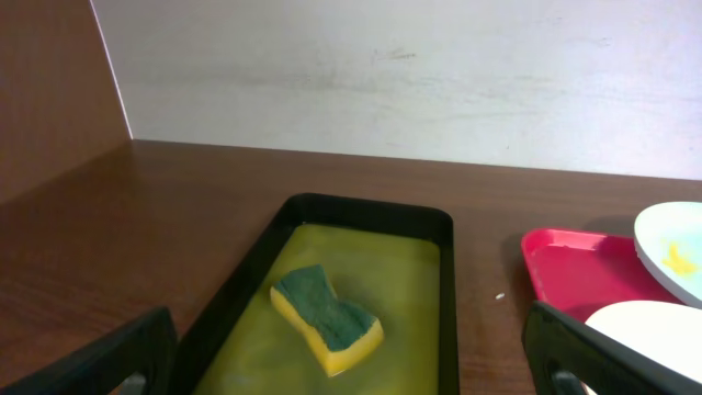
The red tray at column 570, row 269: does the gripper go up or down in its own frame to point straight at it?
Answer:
It's down in the gripper's frame.
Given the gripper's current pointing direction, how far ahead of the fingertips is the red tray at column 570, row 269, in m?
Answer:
About 0.230 m along the axis.
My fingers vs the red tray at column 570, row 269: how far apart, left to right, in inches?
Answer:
Approximately 9.0 in to the right.
